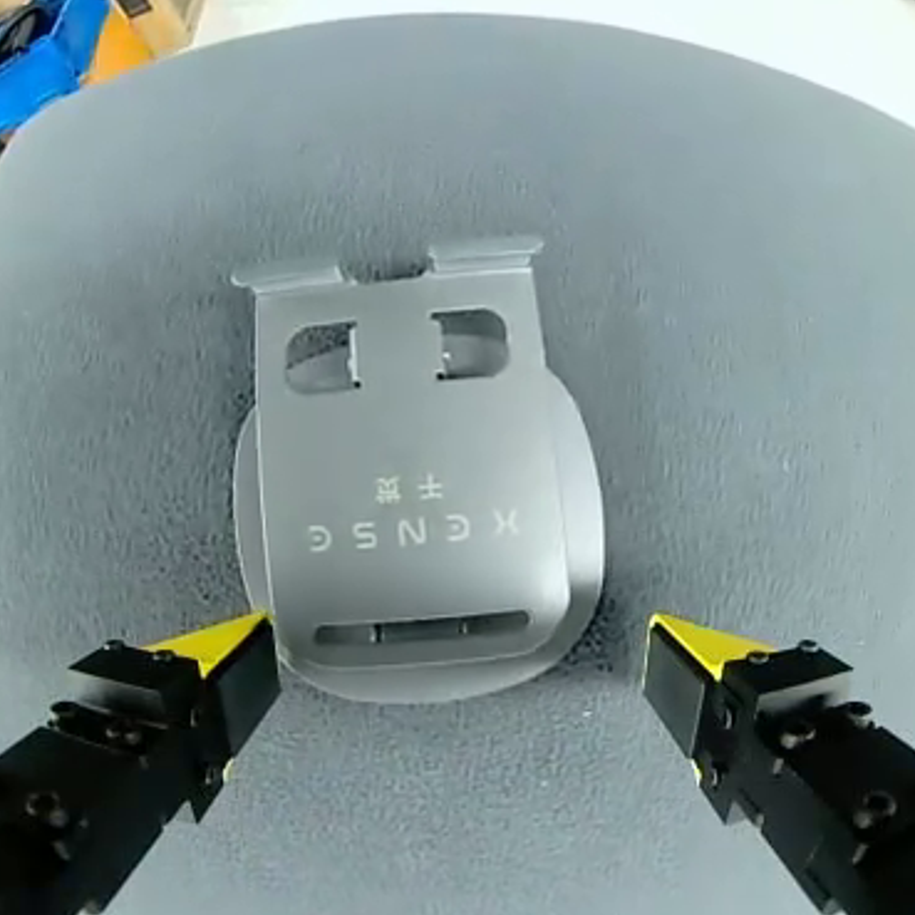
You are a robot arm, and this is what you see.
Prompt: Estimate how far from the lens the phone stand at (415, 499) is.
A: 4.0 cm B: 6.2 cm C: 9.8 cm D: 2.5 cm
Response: C

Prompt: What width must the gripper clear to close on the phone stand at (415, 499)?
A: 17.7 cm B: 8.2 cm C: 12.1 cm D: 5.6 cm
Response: B

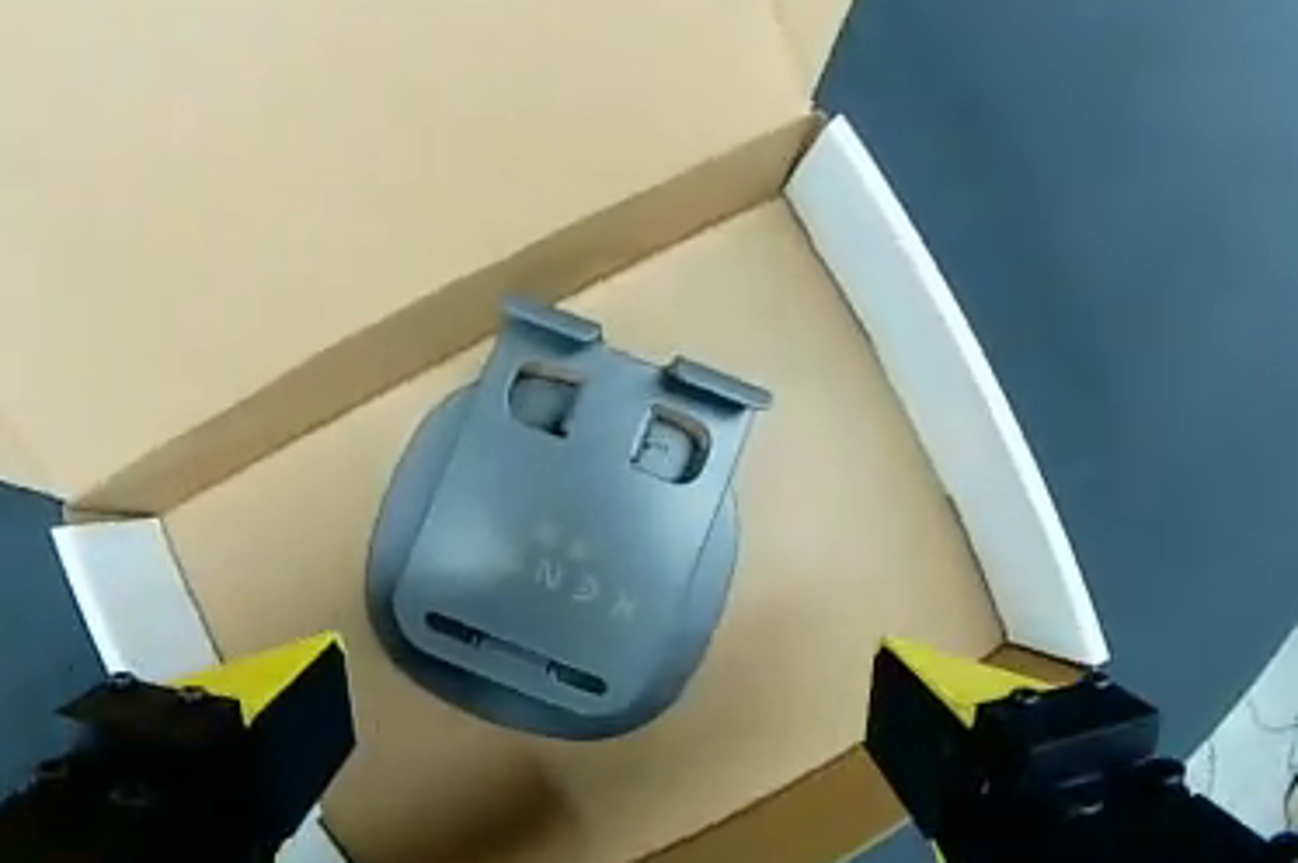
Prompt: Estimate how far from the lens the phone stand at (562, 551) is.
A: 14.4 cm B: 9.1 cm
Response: A

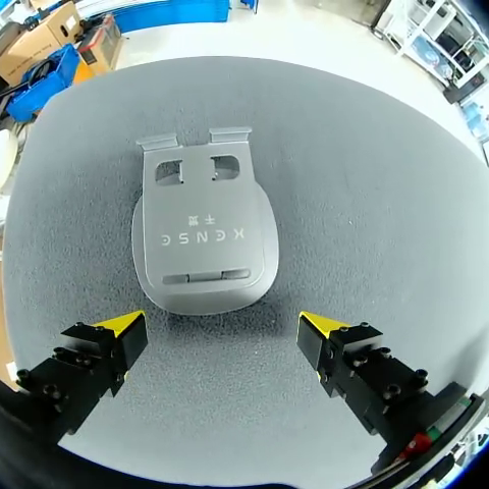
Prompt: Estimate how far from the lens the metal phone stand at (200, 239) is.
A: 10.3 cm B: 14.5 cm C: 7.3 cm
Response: A

